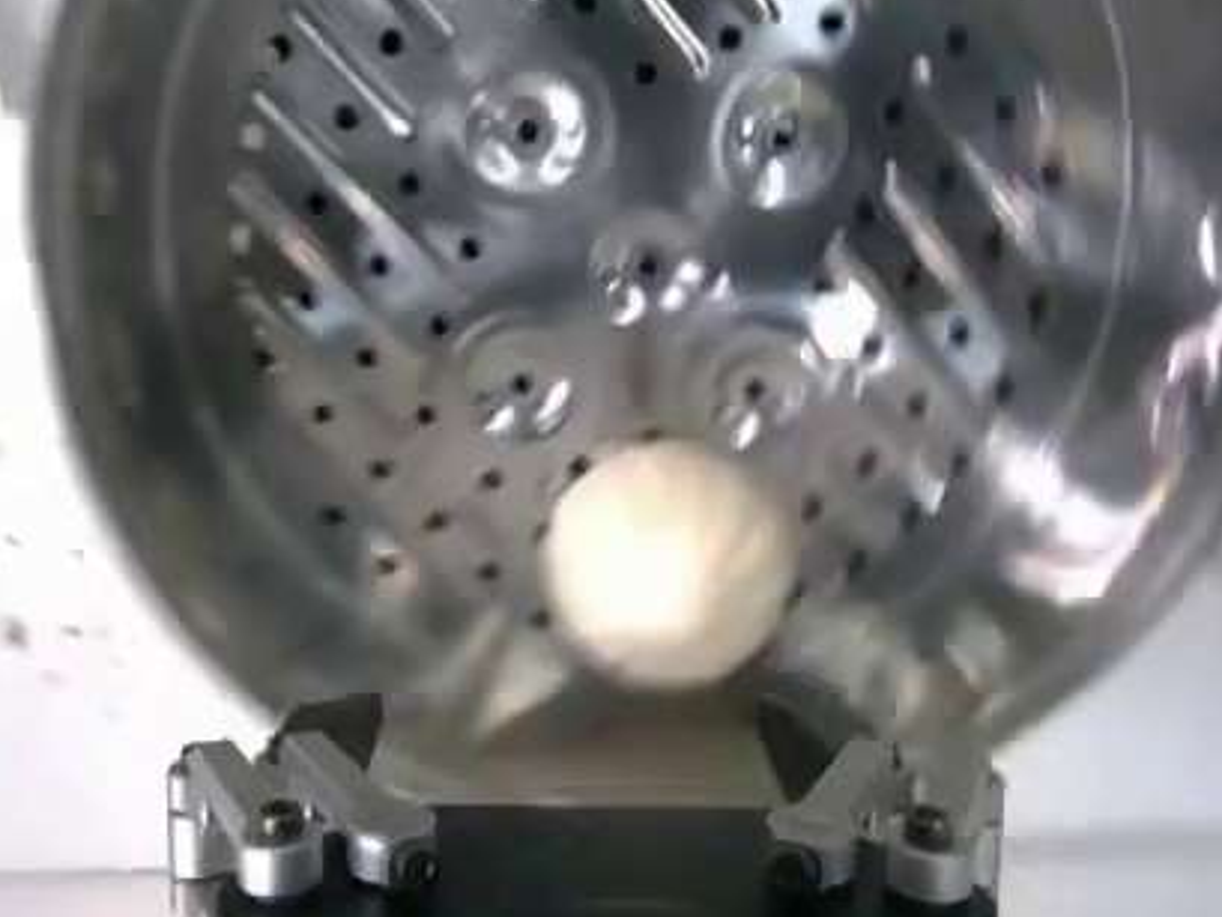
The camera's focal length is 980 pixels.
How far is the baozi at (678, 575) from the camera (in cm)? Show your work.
Physical size ~ 7.6 cm
Edge pixels: (587, 474), (752, 656)
Size in pixels = sqrt((752 - 587)**2 + (656 - 474)**2) = 246 px
Distance = focal length * physical size / size in pixels = 980 * 7.6 / 246 = 30.3 cm
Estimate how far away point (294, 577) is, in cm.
30.3
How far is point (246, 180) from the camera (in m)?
0.284
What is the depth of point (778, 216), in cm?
29.9
